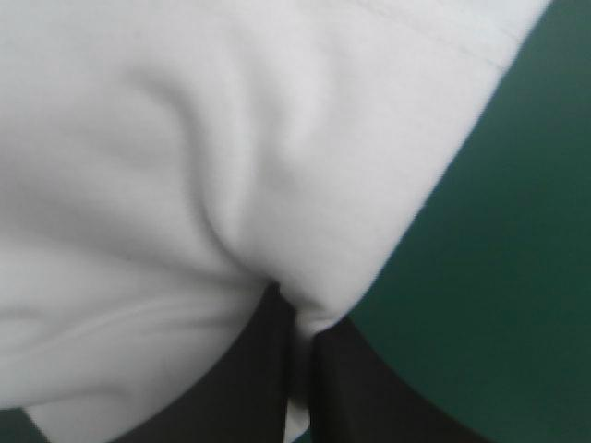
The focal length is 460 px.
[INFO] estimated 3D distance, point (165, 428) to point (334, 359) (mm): 34
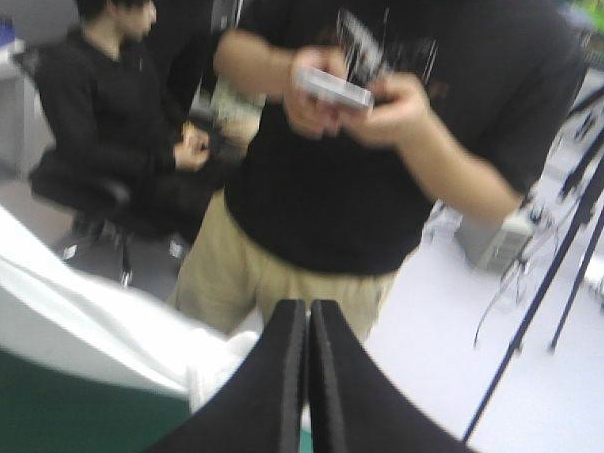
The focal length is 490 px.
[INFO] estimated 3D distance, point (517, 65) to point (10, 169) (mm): 2015
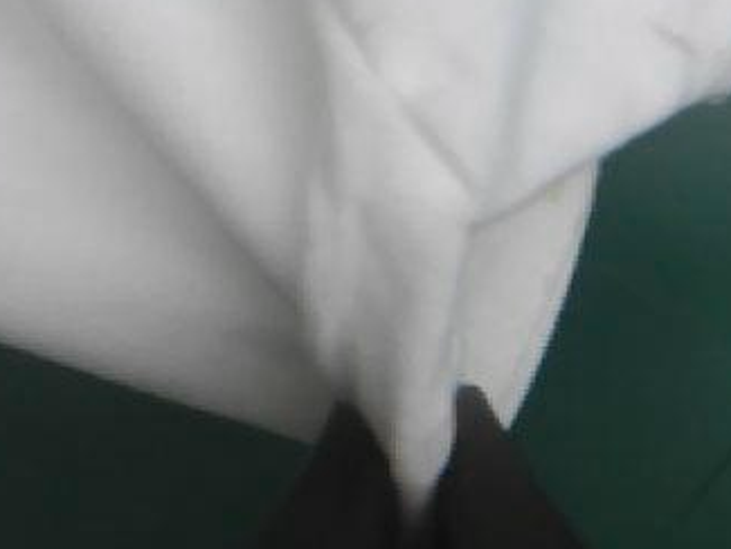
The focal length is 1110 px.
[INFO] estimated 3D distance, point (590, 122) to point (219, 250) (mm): 48
